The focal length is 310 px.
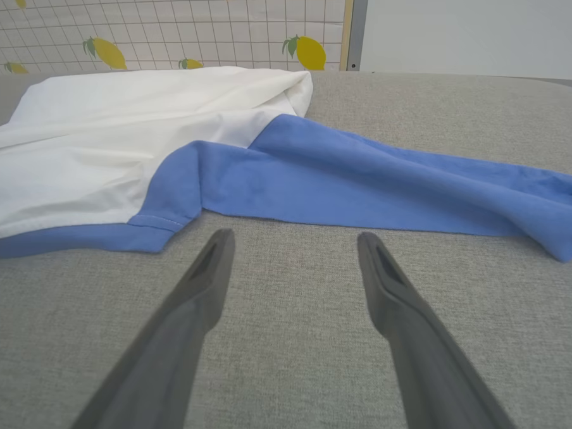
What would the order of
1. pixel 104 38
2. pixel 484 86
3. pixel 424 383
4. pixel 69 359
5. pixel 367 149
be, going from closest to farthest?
pixel 424 383 < pixel 69 359 < pixel 367 149 < pixel 484 86 < pixel 104 38

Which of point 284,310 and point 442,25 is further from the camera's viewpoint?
point 442,25

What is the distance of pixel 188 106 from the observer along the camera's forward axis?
30.0 centimetres

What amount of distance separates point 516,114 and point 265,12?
686 millimetres

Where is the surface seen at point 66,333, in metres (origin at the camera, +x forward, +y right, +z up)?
(0.177, -0.126, -0.069)

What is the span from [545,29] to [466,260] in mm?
1087

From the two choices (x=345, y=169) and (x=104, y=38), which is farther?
(x=104, y=38)

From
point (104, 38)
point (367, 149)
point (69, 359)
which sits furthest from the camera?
point (104, 38)

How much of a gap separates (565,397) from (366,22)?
98.8 centimetres

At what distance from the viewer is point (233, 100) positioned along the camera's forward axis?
10.90 inches

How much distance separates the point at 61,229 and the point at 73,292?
0.139ft

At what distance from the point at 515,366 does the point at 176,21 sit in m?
0.975

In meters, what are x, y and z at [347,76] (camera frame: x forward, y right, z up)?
(0.386, 0.076, 0.171)

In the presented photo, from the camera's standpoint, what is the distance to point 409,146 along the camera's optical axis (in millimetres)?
276

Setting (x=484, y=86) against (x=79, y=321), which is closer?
(x=79, y=321)

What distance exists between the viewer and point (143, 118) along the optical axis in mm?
284

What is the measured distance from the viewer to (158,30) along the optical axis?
837mm

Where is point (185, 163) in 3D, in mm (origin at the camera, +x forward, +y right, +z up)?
(216, -69, 35)

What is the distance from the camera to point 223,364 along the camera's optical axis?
0.165 metres

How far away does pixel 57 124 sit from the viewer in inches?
11.45

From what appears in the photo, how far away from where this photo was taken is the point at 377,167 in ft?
0.728

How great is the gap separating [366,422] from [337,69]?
0.887 metres

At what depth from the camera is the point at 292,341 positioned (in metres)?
0.171
